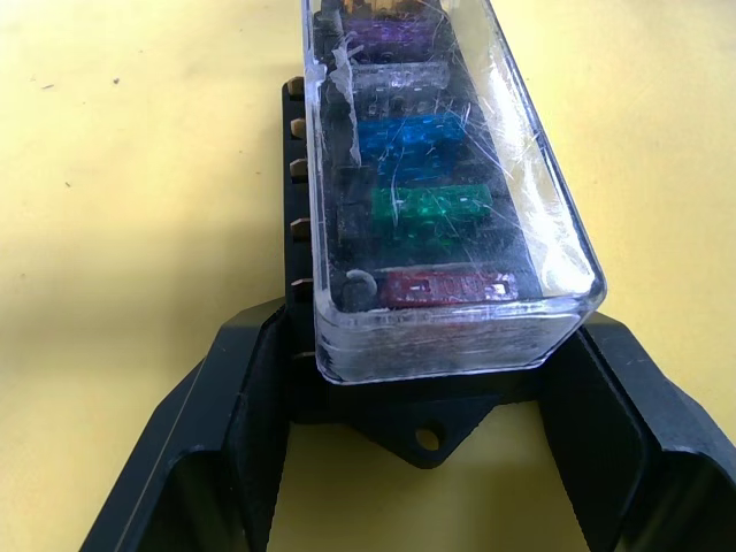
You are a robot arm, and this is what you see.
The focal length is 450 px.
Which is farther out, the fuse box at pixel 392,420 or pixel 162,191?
pixel 162,191

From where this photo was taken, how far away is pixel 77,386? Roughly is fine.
10 centimetres

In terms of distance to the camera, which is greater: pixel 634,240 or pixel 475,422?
pixel 634,240

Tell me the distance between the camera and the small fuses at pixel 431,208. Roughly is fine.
7 centimetres

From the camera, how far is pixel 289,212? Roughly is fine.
9 centimetres

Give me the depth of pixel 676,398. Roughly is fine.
6 centimetres

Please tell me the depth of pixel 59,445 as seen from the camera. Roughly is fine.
9 centimetres

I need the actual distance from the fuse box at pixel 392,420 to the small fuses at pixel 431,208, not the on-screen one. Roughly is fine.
4 centimetres

